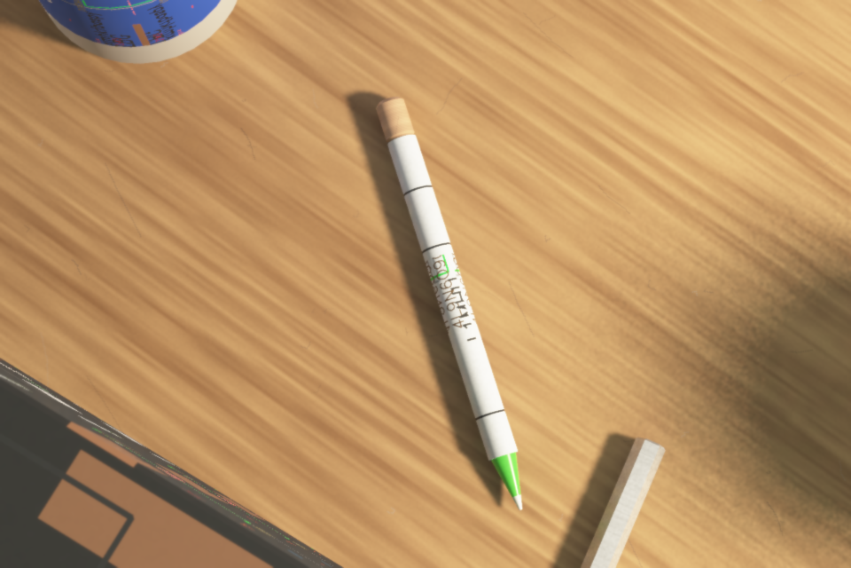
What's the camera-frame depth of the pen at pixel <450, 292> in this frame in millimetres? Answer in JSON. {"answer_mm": 466}
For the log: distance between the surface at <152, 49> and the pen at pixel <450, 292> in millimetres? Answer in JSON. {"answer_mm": 97}
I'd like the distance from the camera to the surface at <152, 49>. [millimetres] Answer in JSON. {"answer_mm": 472}
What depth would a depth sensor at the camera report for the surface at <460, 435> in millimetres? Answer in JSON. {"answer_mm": 468}
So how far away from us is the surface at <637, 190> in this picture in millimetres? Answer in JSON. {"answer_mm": 478}
